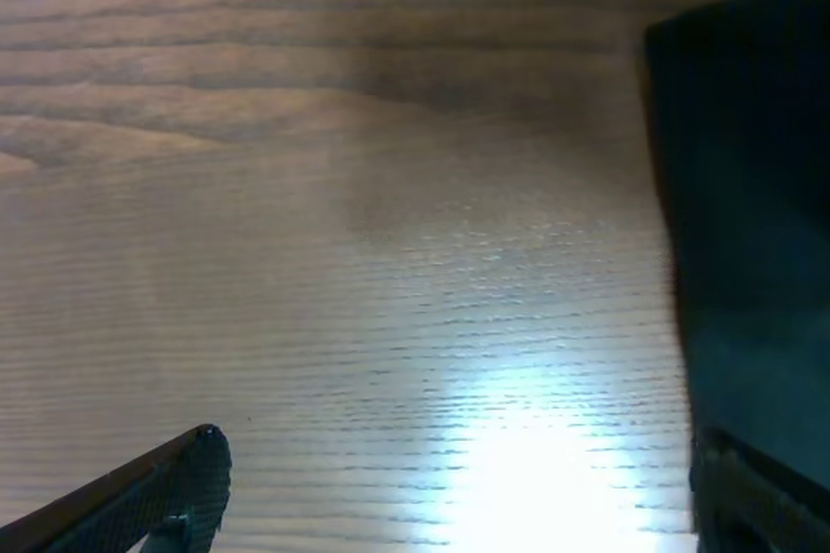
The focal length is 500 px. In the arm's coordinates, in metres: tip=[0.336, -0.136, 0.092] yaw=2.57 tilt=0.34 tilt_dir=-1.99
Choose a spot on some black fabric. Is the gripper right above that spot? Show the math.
Black fabric: pixel (796, 83)
Where the gripper would land: (466, 331)
Gap right in the image: about 0.116 m
Gap up in the image: about 0.092 m
Image right, in the arm's axes = (cos(yaw), sin(yaw)) = (cos(2.57), sin(2.57)) = (-0.841, 0.541)
Image up, in the arm's axes = (-sin(yaw), cos(yaw)) = (-0.541, -0.841)
Move = gap right * image right + gap up * image up = 0.116 * (-0.841, 0.541) + 0.092 * (-0.541, -0.841) = (-0.147, -0.015) m
Goal = tip + move = (0.336, -0.136) + (-0.147, -0.015) = (0.189, -0.151) m
Length of the move = sqrt((-0.147)^2 + (-0.015)^2) = 0.148 m
Lined up (within 0.02 m)? 0.148 >= 0.02, so no
